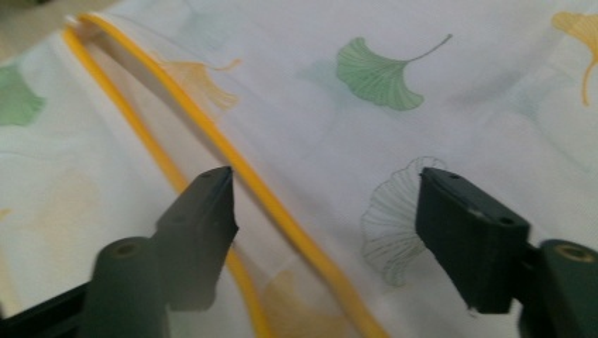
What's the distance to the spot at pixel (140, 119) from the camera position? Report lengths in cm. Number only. 15.4
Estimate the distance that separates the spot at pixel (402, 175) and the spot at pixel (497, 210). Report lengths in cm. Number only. 5.7
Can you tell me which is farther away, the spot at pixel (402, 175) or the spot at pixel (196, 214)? spot at pixel (402, 175)
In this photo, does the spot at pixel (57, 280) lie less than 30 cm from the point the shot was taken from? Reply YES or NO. YES.
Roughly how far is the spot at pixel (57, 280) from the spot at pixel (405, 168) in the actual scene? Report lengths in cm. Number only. 15.2
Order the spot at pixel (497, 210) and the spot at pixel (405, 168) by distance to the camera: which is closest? spot at pixel (497, 210)
